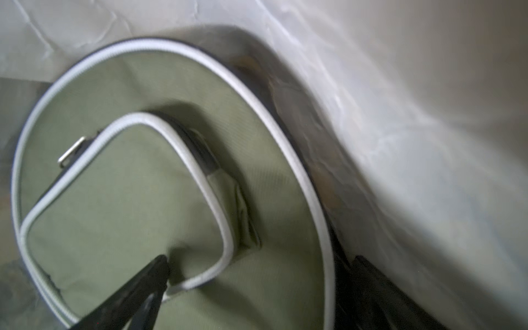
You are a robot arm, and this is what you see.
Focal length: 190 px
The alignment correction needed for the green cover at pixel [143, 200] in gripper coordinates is 2.5 in to the left and 1.1 in up.
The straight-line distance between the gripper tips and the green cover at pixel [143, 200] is 2.8 in.
